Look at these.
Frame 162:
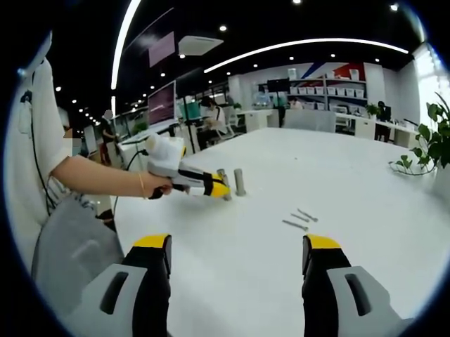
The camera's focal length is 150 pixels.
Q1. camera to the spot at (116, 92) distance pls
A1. roughly 140.2 in

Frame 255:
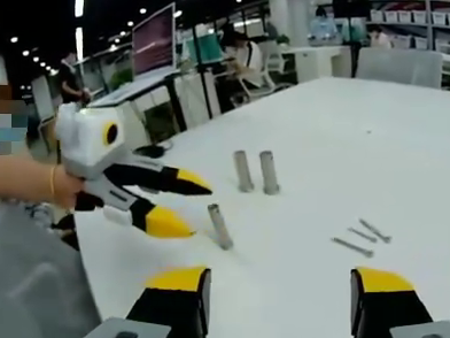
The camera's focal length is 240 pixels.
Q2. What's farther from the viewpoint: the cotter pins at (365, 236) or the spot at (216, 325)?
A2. the cotter pins at (365, 236)

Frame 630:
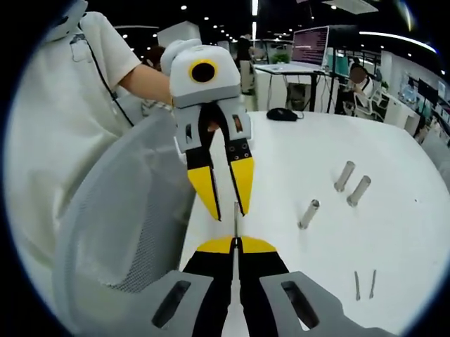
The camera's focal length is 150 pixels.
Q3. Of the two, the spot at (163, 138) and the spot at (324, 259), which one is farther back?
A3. the spot at (163, 138)

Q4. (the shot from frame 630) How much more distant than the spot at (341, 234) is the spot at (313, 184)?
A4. roughly 3.3 in

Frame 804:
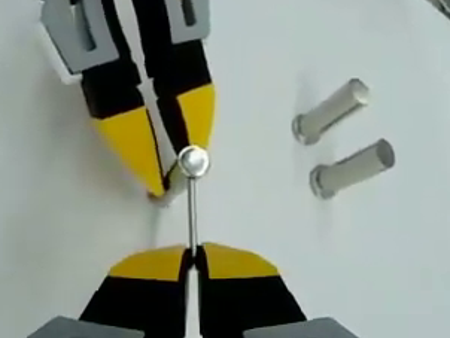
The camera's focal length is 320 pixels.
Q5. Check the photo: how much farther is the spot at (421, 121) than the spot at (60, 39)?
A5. roughly 8.5 in

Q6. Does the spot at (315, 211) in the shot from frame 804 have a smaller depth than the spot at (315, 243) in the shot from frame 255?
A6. yes

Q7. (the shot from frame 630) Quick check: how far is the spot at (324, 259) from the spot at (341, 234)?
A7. roughly 2.1 in

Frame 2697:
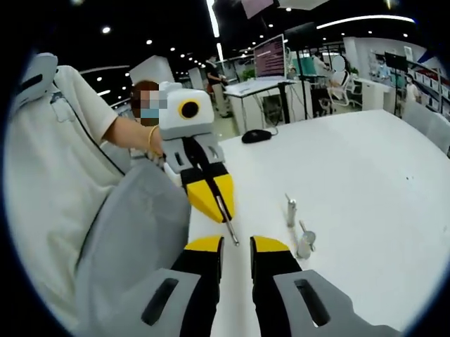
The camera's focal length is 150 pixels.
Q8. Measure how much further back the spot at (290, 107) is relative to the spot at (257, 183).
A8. roughly 59.6 in

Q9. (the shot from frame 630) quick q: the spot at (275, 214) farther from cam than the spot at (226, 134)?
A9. yes

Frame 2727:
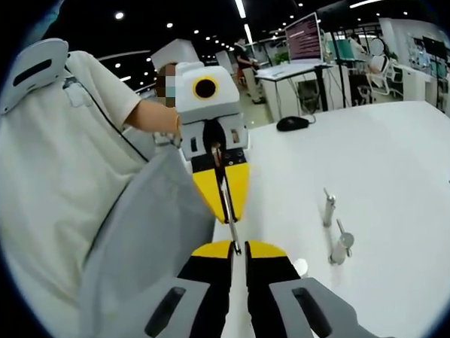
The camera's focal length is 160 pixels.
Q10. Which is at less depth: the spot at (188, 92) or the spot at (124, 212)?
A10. the spot at (188, 92)

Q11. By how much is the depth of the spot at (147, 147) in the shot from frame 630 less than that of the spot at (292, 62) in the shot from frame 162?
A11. 158.7 in

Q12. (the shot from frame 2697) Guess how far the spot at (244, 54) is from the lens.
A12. roughly 163.9 in

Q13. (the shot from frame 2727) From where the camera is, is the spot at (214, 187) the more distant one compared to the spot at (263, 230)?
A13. no

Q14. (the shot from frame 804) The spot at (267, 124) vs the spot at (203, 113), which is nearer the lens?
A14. the spot at (203, 113)

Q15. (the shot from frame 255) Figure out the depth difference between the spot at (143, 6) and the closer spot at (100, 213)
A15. roughly 154.3 in

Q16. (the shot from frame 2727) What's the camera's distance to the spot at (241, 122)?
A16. roughly 7.0 in

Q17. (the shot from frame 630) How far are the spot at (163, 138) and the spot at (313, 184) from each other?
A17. roughly 12.5 in

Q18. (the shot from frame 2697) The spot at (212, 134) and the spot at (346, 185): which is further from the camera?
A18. the spot at (346, 185)

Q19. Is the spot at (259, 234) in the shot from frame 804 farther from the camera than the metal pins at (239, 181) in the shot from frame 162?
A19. no

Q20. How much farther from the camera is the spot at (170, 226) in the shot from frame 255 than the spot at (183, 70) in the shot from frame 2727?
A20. 2.5 in

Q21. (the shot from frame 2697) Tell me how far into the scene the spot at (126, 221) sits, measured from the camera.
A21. roughly 8.7 in

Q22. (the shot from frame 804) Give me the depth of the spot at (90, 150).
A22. roughly 6.7 in

